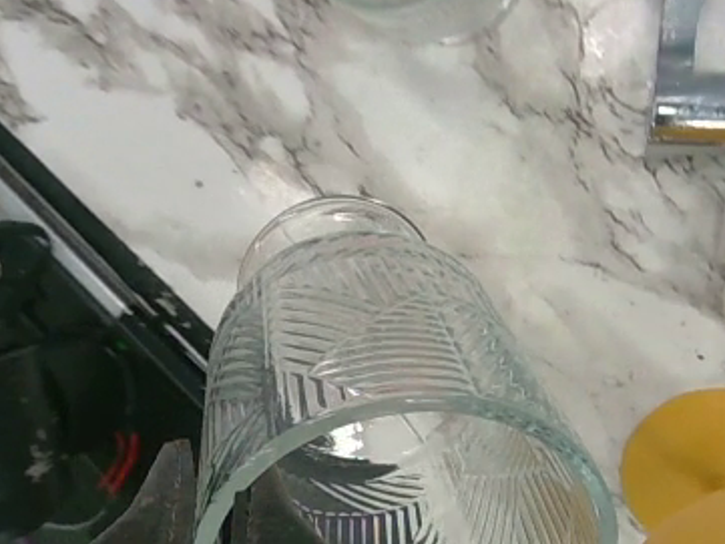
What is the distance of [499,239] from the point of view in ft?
1.163

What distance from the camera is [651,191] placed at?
33.7 cm

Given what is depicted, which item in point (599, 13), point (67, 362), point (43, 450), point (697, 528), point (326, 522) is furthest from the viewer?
point (67, 362)

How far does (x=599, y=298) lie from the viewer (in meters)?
0.346

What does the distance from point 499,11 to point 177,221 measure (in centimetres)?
17.6

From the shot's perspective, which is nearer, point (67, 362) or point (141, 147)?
point (67, 362)

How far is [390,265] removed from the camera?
0.166 meters

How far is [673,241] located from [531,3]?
11.2 cm

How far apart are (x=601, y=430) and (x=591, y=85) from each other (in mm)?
144

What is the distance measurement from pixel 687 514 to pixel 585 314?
13.1 cm

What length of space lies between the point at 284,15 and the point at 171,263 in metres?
0.130

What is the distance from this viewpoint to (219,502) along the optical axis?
0.115 meters

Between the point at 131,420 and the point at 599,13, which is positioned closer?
the point at 599,13

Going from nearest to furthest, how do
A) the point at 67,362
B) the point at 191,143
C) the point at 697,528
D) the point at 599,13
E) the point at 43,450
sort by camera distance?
the point at 697,528 → the point at 43,450 → the point at 599,13 → the point at 67,362 → the point at 191,143

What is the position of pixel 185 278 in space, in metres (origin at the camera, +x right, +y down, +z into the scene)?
(-0.090, 0.003, 0.397)

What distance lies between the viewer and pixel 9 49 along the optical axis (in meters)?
0.410

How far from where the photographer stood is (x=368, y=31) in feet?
1.179

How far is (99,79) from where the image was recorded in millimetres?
397

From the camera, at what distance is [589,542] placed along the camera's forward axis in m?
0.135

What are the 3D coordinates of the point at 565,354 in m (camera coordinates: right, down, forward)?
(0.087, 0.036, 0.352)

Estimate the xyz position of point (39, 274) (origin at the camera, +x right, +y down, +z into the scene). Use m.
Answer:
(-0.175, 0.000, 0.411)

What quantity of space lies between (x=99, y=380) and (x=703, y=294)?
273 millimetres
